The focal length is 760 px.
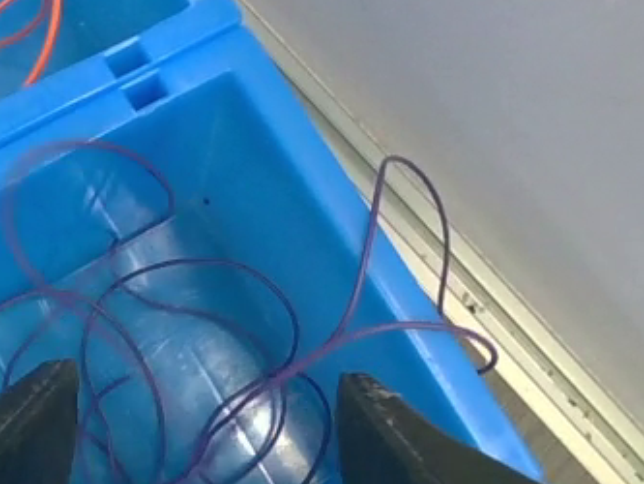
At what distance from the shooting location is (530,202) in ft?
1.123

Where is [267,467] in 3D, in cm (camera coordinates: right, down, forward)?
(-2.1, 9.0, 29.6)

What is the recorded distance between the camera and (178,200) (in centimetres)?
29.9

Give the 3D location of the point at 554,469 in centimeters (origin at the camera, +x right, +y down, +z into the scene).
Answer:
(9.9, 9.8, 33.5)

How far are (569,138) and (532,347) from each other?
0.123 m

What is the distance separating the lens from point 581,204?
321 millimetres

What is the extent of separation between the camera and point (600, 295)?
1.146 feet

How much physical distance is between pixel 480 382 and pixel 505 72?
14.1cm

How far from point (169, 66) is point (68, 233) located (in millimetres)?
77

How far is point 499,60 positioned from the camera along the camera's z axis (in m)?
0.303

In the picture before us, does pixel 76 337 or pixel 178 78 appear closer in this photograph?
pixel 178 78

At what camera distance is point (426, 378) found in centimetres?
21.1

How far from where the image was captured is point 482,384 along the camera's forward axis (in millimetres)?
210

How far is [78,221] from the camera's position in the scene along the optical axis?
251 mm

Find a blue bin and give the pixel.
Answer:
[176, 28]

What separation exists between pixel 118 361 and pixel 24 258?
6.3 centimetres

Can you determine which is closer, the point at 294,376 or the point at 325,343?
the point at 325,343

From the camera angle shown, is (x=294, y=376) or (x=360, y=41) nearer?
(x=294, y=376)
